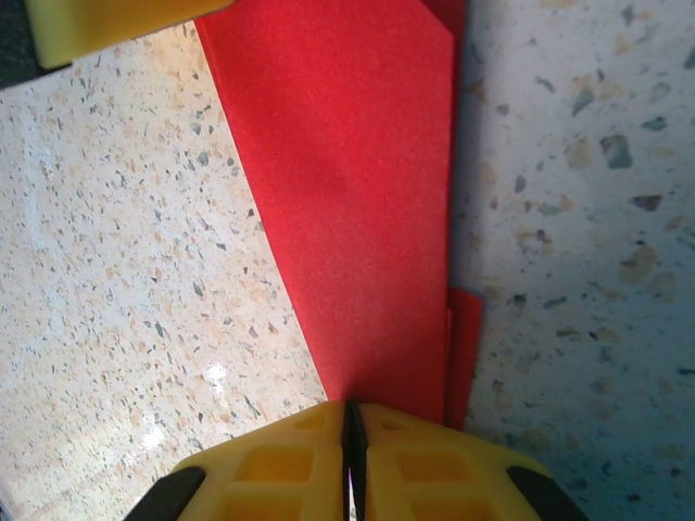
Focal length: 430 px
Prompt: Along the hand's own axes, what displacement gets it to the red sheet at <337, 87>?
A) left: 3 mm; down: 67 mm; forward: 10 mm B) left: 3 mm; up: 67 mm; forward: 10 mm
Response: B) left: 3 mm; up: 67 mm; forward: 10 mm

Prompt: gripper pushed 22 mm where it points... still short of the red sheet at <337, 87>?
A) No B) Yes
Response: A) No

